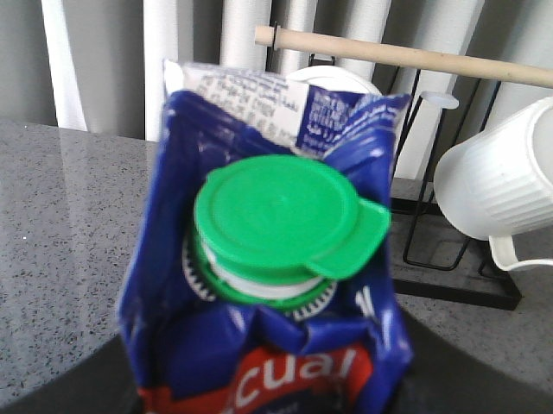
### How far into the scene is the surface at [46, 282], counting from the camera (meters)?
The surface at [46, 282] sits about 0.306m away.

### checking depth order, the surface at [505, 178] or the surface at [367, 341] nearer the camera?
Should be the surface at [367, 341].

### Which of the two, the surface at [92, 94] or the surface at [335, 390], is further from the camera?
The farther one is the surface at [92, 94].

### distance camera the surface at [178, 14]
Answer in meters.
It's 0.429m away.

### Using depth, how far is the surface at [92, 94] from the surface at [358, 55] (meters)?
I'd say 0.322m.

### From where this photo was taken, how far away is the surface at [358, 55] (meters)?
0.307m or so.

